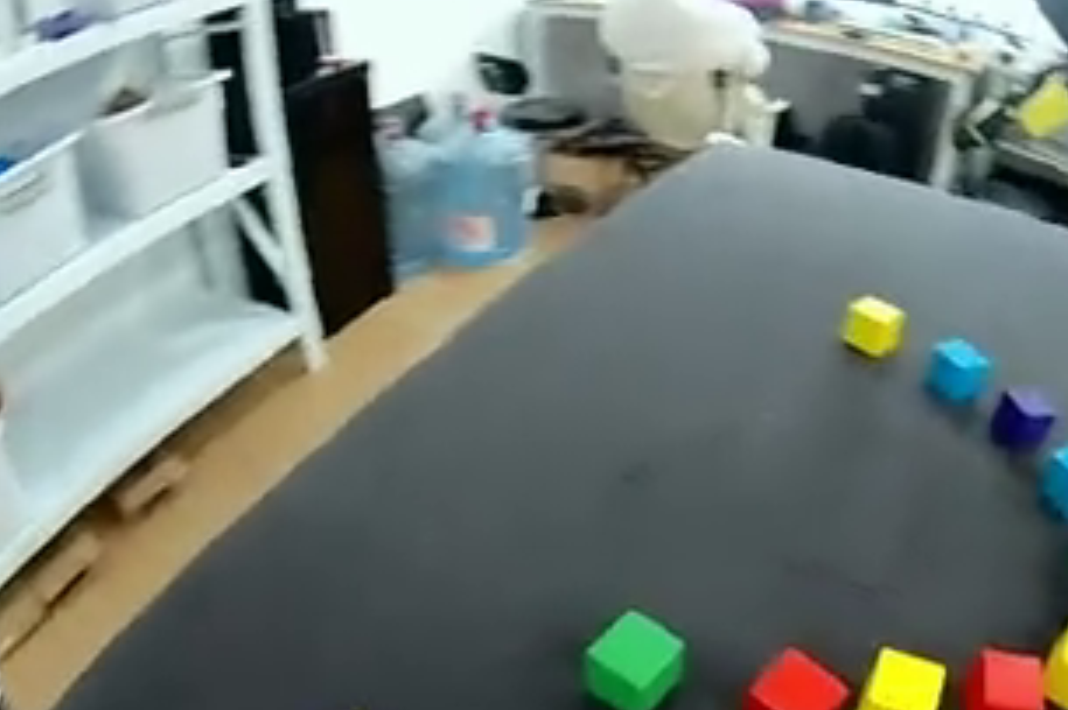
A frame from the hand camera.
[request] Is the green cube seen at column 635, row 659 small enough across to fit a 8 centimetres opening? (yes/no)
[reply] yes
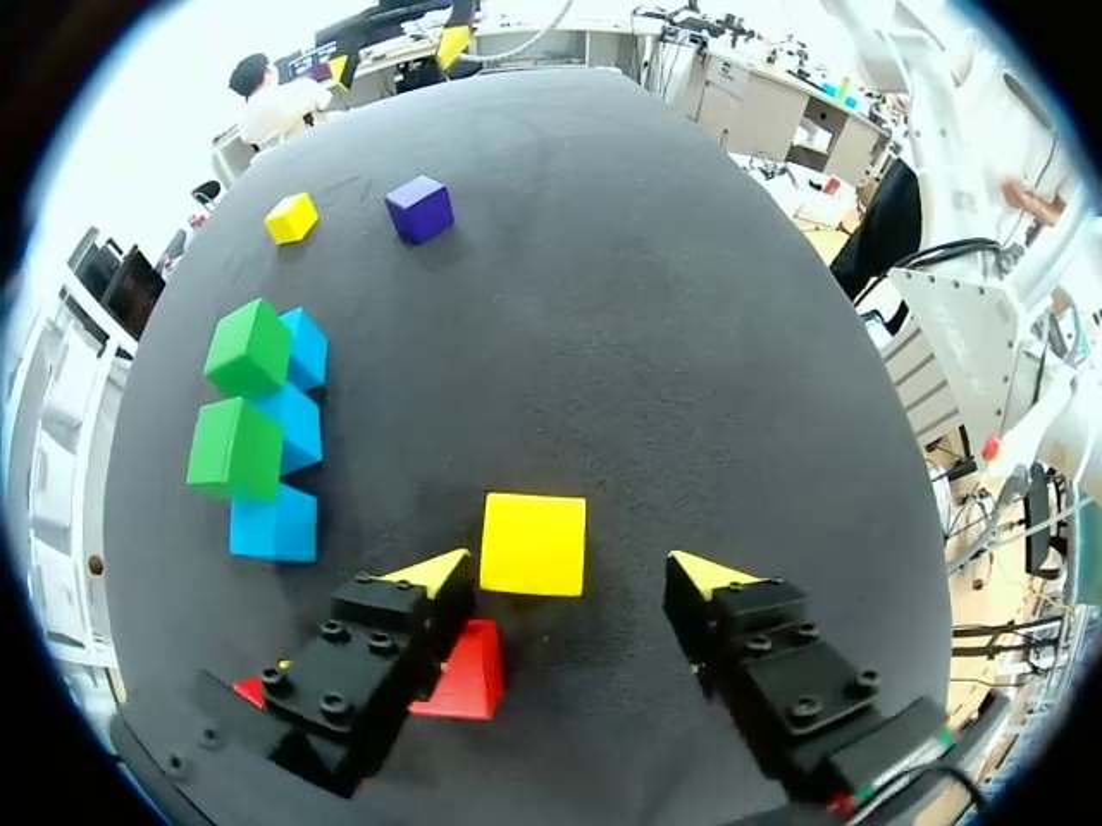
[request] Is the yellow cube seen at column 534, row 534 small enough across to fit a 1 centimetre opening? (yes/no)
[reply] no
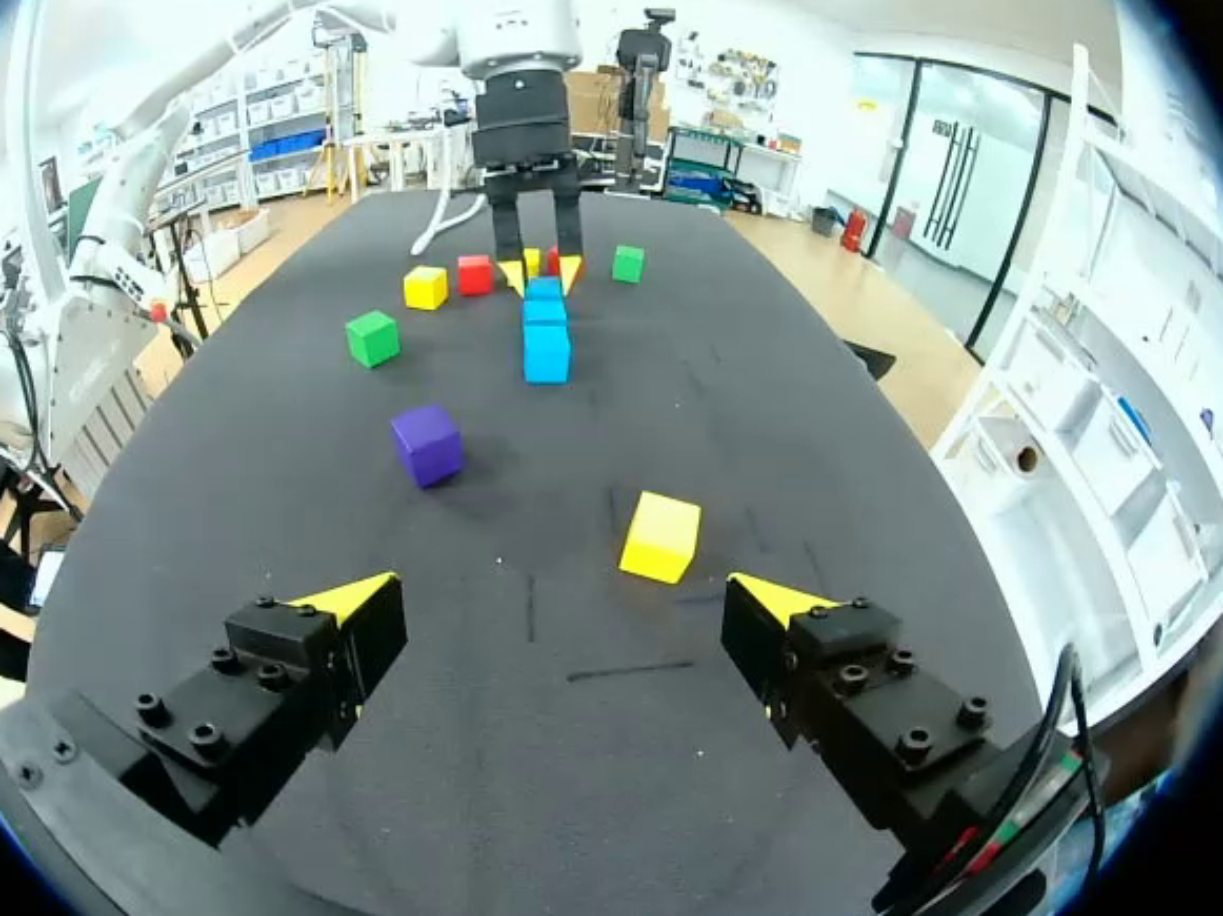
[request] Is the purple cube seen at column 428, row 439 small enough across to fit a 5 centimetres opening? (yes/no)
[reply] yes
